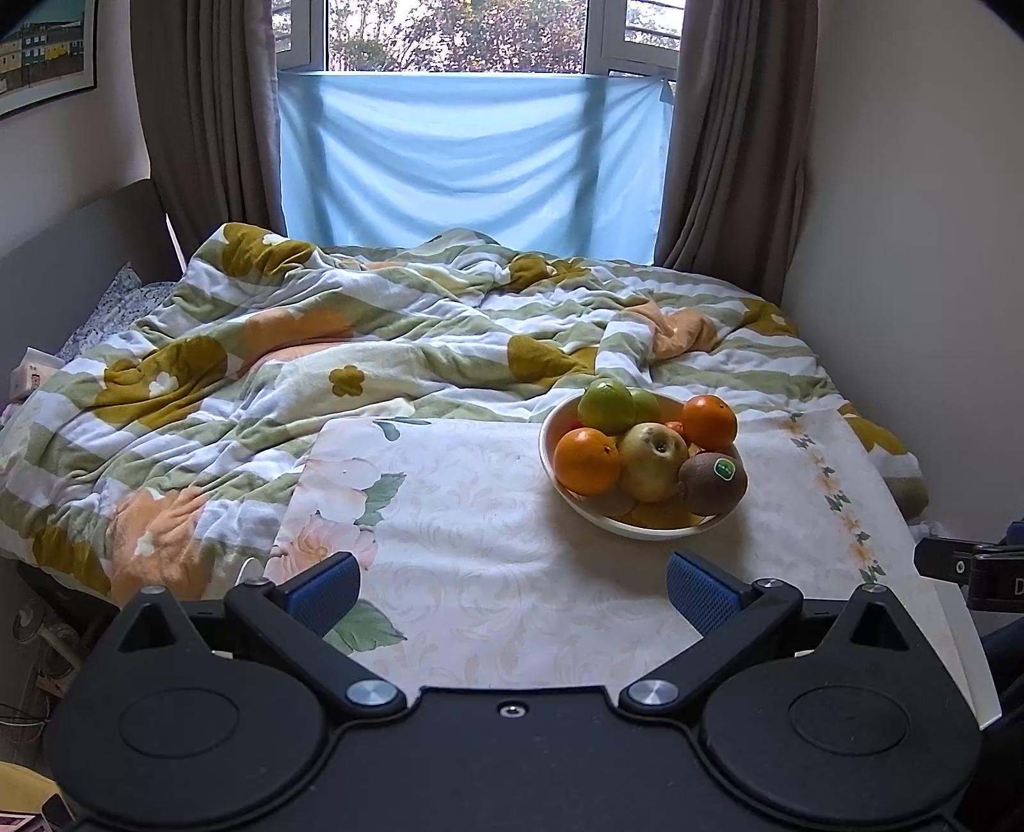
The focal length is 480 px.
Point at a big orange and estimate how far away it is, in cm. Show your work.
Pixel: (584, 463)
Edge pixels: (586, 427), (586, 496)
Size in the image = 496 - 427 = 69 px
Actual size ~ 5.5 cm
Depth = focal length * actual size / size in the image = 480 * 5.5 / 69 = 38.3 cm
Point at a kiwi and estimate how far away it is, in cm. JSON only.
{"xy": [712, 480], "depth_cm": 35.3}
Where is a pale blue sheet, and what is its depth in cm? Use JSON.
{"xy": [542, 163], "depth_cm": 134.0}
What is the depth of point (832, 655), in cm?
6.2
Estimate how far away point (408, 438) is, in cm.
47.3
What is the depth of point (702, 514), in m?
0.36
